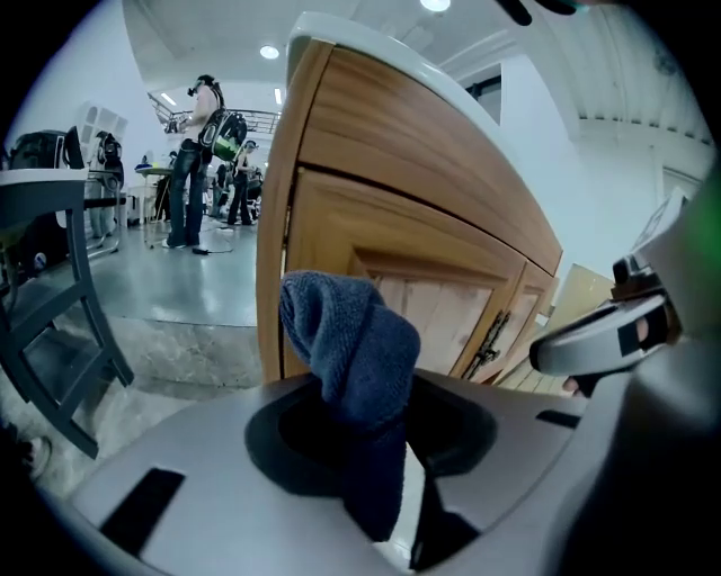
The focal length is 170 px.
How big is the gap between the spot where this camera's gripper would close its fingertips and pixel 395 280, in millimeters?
60

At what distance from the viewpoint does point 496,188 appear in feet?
0.346

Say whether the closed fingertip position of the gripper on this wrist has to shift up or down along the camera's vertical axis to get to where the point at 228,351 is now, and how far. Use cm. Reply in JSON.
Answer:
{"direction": "down", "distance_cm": 16.4}

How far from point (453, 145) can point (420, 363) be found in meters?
0.199

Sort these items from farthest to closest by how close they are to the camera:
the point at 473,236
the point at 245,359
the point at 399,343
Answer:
the point at 245,359 > the point at 473,236 > the point at 399,343

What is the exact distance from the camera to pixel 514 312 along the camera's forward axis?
0.785ft

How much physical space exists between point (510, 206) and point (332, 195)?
6.50 inches

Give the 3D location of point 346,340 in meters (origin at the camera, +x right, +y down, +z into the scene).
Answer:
(-0.007, 0.023, 0.072)

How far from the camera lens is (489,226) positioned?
119mm

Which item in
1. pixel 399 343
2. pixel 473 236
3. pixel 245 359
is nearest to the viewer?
pixel 399 343

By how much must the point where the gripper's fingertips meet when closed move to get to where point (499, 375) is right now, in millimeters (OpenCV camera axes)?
(399, 208, 281)

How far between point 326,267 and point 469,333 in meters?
0.200

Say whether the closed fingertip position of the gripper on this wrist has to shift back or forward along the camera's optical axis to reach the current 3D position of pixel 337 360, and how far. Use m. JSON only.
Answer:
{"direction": "back", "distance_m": 0.039}

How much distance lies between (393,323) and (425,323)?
7.0 cm

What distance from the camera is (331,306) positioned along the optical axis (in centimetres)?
7.5

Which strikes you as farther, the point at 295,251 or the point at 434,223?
the point at 434,223

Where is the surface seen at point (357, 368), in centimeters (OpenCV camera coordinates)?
(-0.2, 3.6, 7.1)

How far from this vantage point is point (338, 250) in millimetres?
85

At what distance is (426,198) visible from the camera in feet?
0.292

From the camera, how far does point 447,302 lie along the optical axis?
14.8cm

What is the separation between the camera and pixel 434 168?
3.24 inches

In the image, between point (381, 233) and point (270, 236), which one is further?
point (381, 233)

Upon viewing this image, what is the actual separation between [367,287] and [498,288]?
17.6 cm

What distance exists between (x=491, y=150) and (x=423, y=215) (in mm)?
89

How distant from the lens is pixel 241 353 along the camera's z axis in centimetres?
49.1

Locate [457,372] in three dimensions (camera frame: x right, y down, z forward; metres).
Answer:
(0.144, 0.129, 0.221)

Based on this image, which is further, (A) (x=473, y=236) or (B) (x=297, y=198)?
(A) (x=473, y=236)
